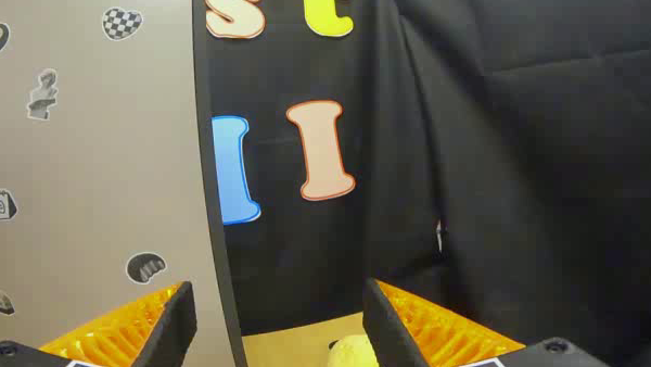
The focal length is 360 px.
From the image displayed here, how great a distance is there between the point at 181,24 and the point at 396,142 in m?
0.83

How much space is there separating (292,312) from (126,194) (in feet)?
2.86

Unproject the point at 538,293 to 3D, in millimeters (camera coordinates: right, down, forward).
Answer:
(584, 351, 769)

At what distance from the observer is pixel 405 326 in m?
0.12

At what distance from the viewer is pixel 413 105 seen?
3.466 ft

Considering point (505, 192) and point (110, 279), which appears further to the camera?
point (505, 192)

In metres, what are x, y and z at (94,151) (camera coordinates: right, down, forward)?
(-0.251, -0.034, 0.317)

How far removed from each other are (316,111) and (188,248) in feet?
2.48

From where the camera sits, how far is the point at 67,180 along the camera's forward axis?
12.09 inches

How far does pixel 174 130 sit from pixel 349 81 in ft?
2.73

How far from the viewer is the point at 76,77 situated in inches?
11.61

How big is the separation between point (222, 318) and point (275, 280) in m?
0.64

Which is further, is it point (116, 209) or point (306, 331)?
point (306, 331)

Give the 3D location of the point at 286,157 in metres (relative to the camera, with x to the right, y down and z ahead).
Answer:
(-0.113, -0.085, 1.012)

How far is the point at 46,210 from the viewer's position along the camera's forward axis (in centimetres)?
29.9

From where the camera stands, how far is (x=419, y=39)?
1.00 meters

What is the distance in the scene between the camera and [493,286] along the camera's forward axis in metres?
0.87

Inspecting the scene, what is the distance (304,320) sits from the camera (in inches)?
42.82

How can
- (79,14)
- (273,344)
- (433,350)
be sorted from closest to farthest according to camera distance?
(433,350)
(79,14)
(273,344)

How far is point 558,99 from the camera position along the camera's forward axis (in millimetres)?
697

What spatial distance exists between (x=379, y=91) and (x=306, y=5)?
0.41 metres

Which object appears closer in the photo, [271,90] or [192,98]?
[192,98]

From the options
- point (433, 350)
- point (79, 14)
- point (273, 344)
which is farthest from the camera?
point (273, 344)
